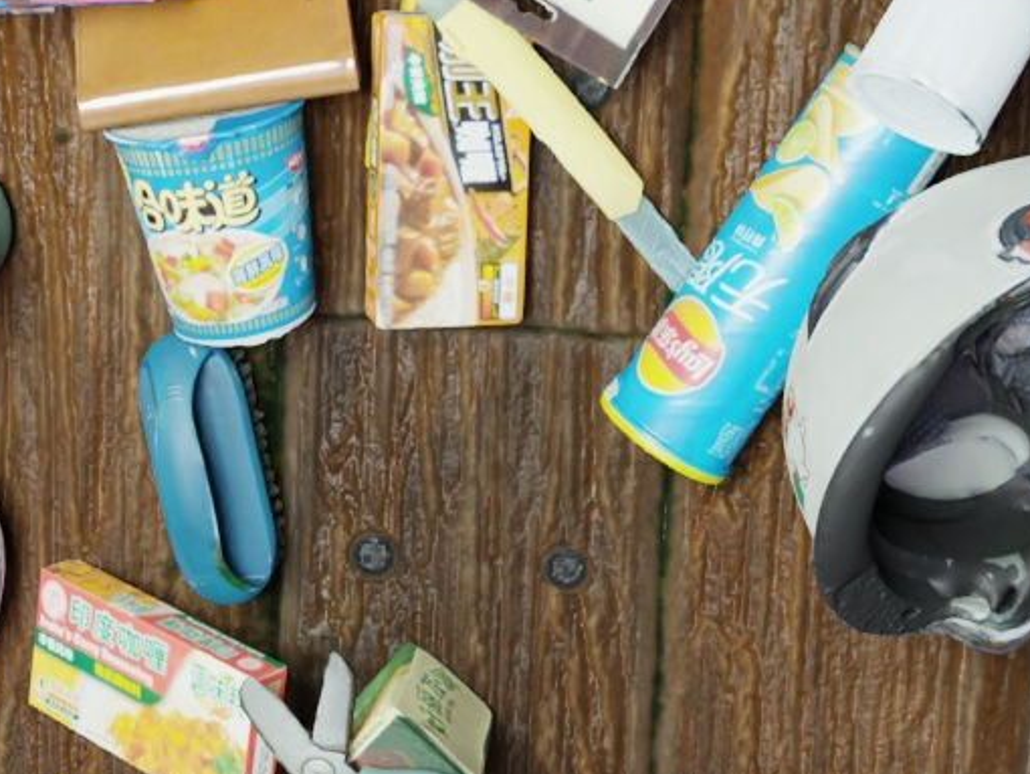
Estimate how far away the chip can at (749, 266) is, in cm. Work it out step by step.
Opposite edges: (882, 124), (649, 454)
Physical span across the line of sight ~ 19.2 cm
Span in pixels = sqrt((882 - 649)**2 + (454 - 124)**2) = 404 px
Focal length ~ 1850 px
Distance from the camera = focal length * physical span / span in pixels = 1850 * 19.2 / 404 = 87.9 cm
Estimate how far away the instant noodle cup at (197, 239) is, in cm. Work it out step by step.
Opposite edges: (209, 115), (211, 346)
Physical span across the line of sight ~ 11.2 cm
Span in pixels = sqrt((211 - 209)**2 + (346 - 115)**2) = 231 px
Distance from the camera = focal length * physical span / span in pixels = 1850 * 11.2 / 231 = 89.7 cm
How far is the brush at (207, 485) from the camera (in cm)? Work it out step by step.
Opposite edges: (173, 332), (236, 603)
Physical span across the line of sight ~ 13.9 cm
Span in pixels = sqrt((236 - 173)**2 + (603 - 332)**2) = 278 px
Distance from the camera = focal length * physical span / span in pixels = 1850 * 13.9 / 278 = 92.5 cm
